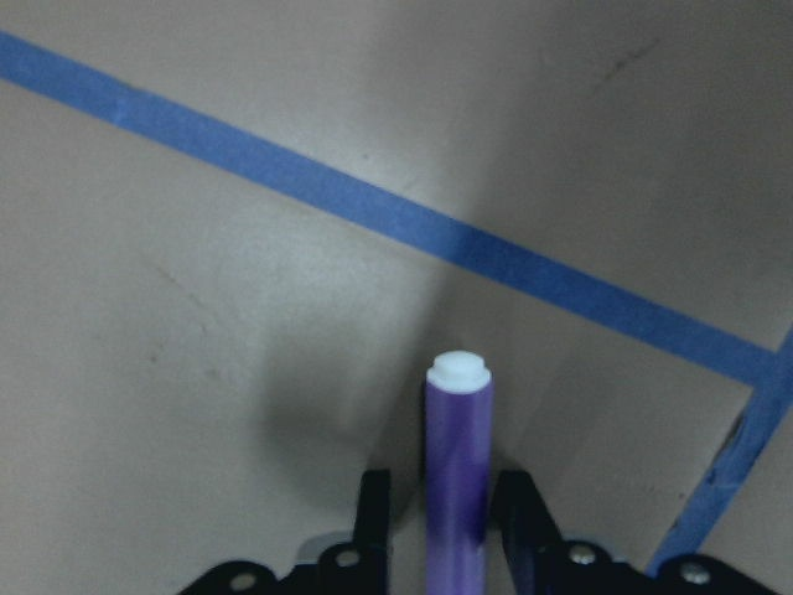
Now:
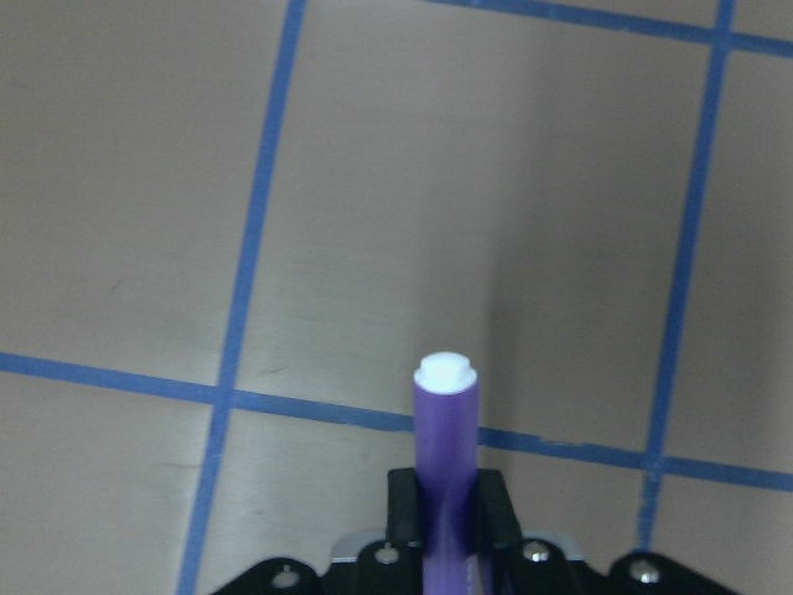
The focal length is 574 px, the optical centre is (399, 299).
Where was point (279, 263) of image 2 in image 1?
out of view
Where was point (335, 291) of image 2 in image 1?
out of view
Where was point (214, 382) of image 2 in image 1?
[773, 343]
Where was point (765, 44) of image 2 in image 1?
out of view
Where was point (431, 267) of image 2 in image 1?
out of view
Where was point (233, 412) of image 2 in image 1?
[787, 412]
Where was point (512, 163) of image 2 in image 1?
out of view
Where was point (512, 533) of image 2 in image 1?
on the gripper
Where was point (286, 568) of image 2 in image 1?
on the gripper
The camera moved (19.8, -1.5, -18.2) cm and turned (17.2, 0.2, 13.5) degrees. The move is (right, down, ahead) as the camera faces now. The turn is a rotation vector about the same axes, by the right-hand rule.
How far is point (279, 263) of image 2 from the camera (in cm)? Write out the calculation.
Same point in image 1: out of view, so can't triangulate
Depth ≈ 32.0 cm
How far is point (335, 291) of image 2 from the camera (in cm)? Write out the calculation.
Same point in image 1: out of view, so can't triangulate
Depth ≈ 31.9 cm
